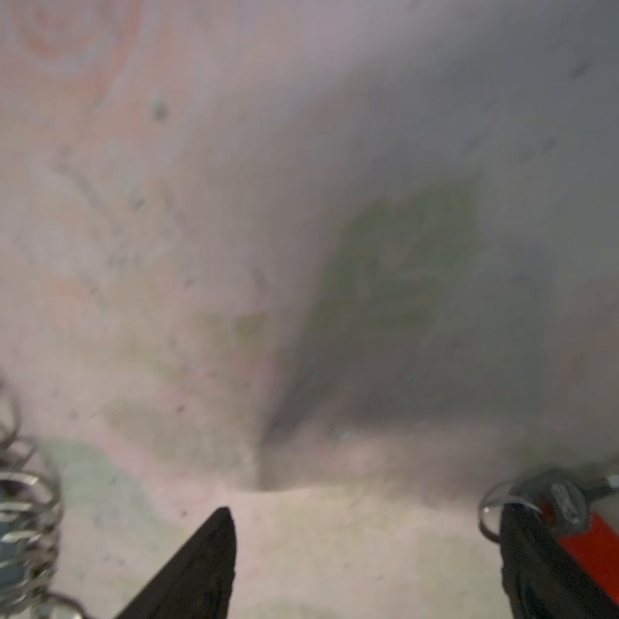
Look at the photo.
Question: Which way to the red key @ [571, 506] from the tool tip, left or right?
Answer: Right.

